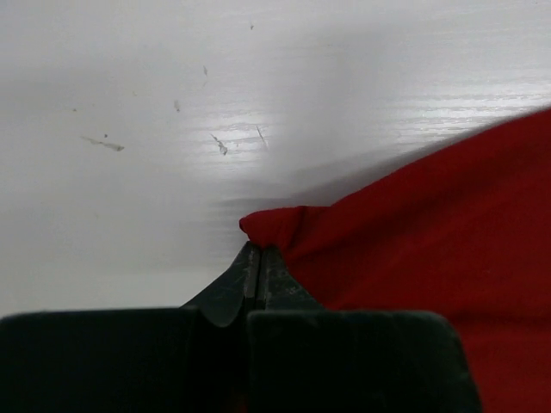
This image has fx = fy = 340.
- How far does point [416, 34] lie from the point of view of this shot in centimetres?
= 14
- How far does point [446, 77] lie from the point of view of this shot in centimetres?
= 14
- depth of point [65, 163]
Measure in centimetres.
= 16
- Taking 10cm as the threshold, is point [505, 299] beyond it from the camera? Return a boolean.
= true
